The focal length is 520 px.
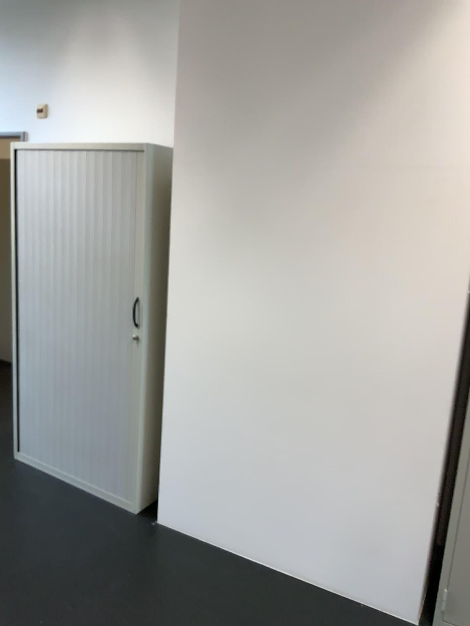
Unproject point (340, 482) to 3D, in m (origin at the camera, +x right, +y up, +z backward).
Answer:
(0.45, -0.75, -2.23)

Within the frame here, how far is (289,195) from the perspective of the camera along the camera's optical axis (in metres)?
2.17

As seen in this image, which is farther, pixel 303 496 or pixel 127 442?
pixel 127 442

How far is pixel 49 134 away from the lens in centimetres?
343

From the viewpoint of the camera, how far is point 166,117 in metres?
2.95

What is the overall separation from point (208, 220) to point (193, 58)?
27.6 inches

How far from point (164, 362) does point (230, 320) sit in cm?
44

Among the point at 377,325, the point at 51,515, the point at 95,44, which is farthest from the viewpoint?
the point at 95,44

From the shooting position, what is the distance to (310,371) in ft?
7.31

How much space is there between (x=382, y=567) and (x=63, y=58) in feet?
10.9

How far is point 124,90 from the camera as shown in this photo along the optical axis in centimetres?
308

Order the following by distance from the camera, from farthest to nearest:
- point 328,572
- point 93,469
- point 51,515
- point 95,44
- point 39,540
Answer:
point 95,44 > point 93,469 > point 51,515 > point 39,540 > point 328,572

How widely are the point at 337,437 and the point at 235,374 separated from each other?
54 cm

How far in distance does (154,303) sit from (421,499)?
146cm

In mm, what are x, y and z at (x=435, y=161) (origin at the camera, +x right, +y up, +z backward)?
(726, 521, -1882)

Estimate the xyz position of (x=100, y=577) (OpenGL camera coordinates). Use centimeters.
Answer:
(-58, -118, -227)

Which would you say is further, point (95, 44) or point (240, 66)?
point (95, 44)

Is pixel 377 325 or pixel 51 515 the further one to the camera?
pixel 51 515

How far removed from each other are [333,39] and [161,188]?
0.97 meters

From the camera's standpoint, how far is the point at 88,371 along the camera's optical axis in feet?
9.38

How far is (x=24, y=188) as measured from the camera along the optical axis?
2.97m

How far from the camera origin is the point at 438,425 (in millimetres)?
2004

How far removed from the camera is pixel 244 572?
2369 mm
